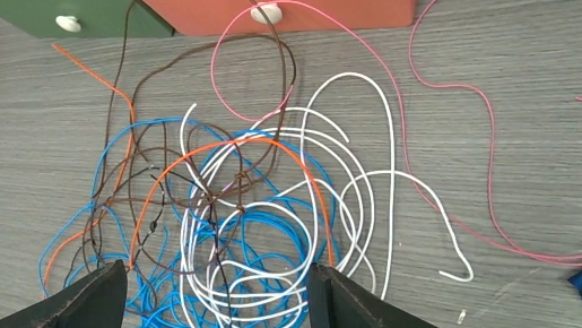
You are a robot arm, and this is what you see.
1. State whether the green tray at x=100, y=9 appears left or right of the gripper.
Left.
2. Along the approach vector, what's the offset from the TCP to the green tray at x=100, y=9? Report lengths in centimeters.
27.9 cm.
